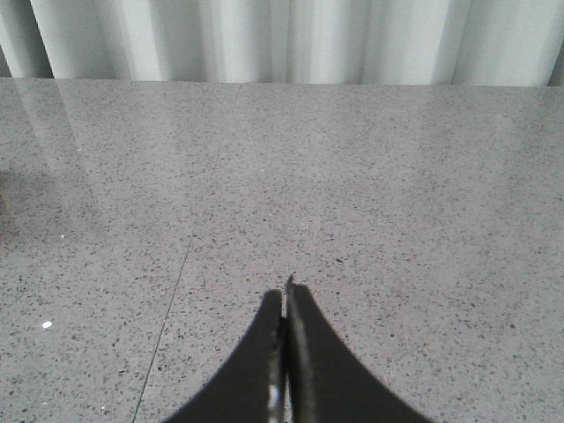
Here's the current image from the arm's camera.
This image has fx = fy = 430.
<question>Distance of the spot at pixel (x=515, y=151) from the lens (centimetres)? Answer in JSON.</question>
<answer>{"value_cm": 47.7}</answer>
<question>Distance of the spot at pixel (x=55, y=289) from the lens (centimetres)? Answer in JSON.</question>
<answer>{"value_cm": 32.2}</answer>
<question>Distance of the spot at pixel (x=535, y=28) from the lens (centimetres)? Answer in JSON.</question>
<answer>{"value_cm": 57.4}</answer>
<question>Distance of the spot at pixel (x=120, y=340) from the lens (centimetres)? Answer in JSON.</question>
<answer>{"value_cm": 28.6}</answer>
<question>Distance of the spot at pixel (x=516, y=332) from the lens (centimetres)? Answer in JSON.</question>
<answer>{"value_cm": 29.0}</answer>
